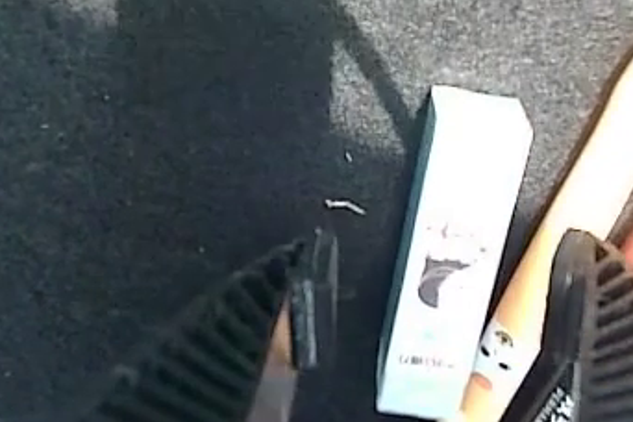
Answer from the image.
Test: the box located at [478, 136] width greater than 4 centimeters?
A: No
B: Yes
A

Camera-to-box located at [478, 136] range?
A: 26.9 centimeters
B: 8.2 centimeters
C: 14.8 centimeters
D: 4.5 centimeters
C

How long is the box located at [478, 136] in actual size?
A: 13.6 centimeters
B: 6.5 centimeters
B

